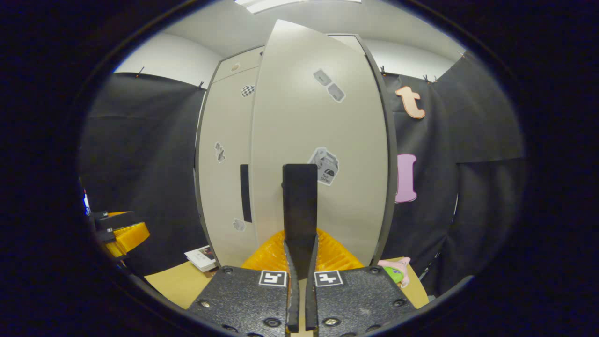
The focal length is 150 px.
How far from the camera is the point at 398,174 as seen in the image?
708mm

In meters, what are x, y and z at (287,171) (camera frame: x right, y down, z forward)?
(-0.009, 0.000, 0.108)

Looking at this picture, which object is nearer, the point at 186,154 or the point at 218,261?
the point at 218,261

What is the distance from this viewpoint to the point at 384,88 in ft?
0.776

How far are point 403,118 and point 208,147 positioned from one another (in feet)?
3.229

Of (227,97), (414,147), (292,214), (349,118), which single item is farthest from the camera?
(414,147)

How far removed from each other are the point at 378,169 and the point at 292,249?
220mm

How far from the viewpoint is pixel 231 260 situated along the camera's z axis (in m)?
0.390

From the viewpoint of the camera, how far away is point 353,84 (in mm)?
234

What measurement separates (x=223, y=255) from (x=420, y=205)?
1044 mm

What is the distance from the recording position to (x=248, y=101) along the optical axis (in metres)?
0.330

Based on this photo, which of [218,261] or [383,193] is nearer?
[383,193]

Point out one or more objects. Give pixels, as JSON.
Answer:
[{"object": "small plush toy", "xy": [395, 272]}]

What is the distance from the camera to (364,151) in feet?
0.813

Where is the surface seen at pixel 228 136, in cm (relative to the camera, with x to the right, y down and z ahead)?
(-18.6, -10.3, 34.6)

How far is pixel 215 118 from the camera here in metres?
0.360

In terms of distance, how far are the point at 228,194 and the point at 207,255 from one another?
0.487 metres

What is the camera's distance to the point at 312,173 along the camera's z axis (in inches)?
4.33
